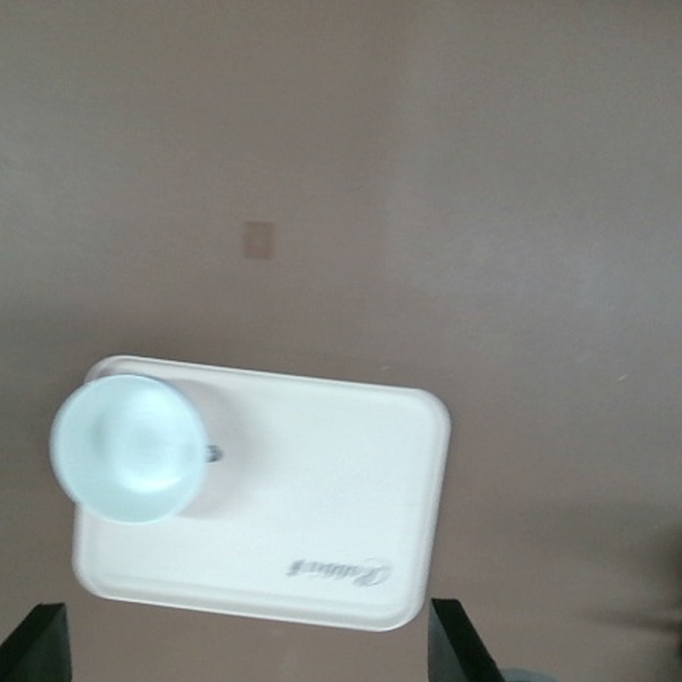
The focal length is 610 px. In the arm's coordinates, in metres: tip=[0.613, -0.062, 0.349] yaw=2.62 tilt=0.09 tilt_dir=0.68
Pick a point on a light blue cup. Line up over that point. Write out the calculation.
Light blue cup: pixel (130, 447)
Where the gripper would land: (292, 384)
Gap right in the picture ≈ -0.135 m
Gap up in the picture ≈ -0.049 m
Picture right, in the arm's axes = (cos(yaw), sin(yaw)) = (cos(2.62), sin(2.62)) = (-0.867, 0.498)
Picture up, in the arm's axes = (-sin(yaw), cos(yaw)) = (-0.498, -0.867)
Move = gap right · picture right + gap up · picture up = -0.135 · (-0.867, 0.498) + (-0.049) · (-0.498, -0.867) = (0.141, -0.025) m
Goal = tip + move = (0.613, -0.062) + (0.141, -0.025) = (0.754, -0.087) m
Length of the move = √(0.141² + (-0.025)²) = 0.143 m
Lined up to begin with (within 0.02 m)? 0.143 ≥ 0.02, so no
